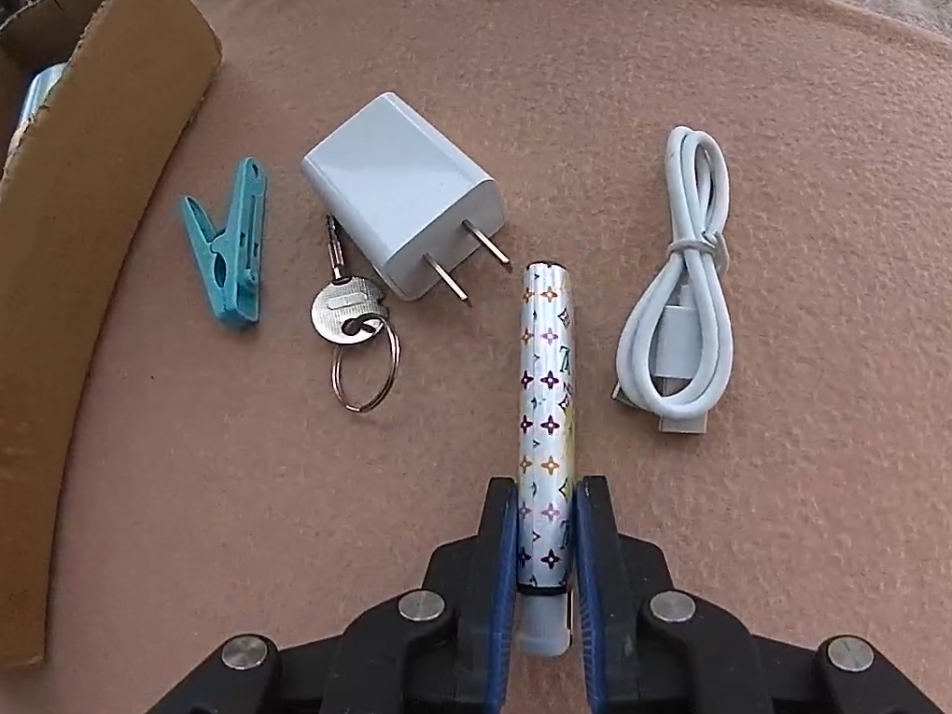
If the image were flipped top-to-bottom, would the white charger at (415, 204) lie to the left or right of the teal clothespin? Right.
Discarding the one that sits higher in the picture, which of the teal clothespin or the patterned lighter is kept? The patterned lighter.
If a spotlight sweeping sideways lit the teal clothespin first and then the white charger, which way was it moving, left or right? Right.
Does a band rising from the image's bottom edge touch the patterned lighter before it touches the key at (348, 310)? Yes.
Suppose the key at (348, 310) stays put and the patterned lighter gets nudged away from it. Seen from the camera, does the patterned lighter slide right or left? Right.
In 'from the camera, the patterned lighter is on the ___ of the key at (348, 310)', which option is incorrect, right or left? Left.
